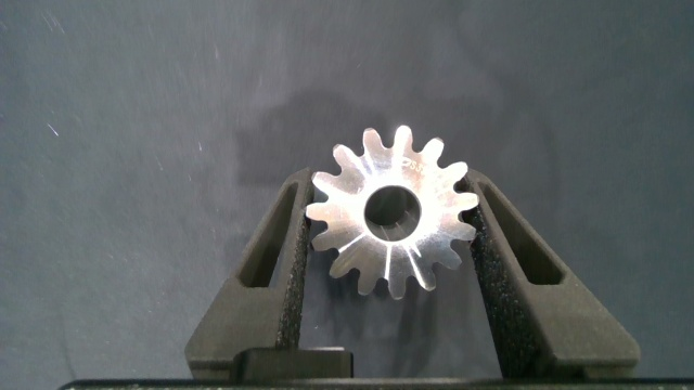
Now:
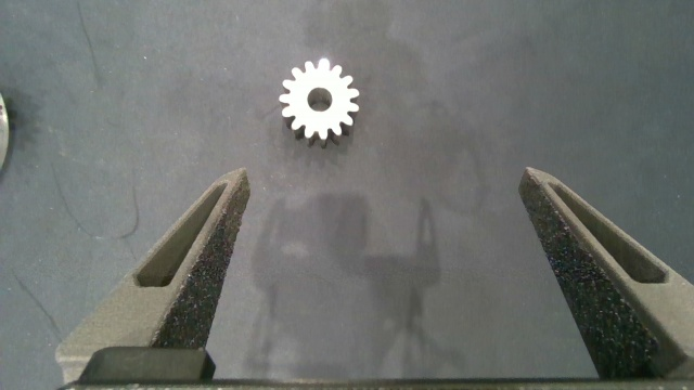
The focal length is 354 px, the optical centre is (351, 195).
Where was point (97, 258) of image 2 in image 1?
out of view
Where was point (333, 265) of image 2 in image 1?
out of view
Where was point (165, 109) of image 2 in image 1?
[103, 220]
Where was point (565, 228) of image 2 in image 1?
on the gripper
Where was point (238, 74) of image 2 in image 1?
[222, 156]
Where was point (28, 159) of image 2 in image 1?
out of view
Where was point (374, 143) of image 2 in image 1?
hidden
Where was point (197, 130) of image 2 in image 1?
[161, 252]
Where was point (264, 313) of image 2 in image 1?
out of view
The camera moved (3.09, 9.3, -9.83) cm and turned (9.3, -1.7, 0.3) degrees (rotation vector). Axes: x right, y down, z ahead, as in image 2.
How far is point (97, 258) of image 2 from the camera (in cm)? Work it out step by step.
In image 1: out of view, so can't triangulate
Depth by eye ≈ 23.5 cm
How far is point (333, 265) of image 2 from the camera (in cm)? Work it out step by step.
In image 1: out of view, so can't triangulate
Depth by eye ≈ 25.1 cm
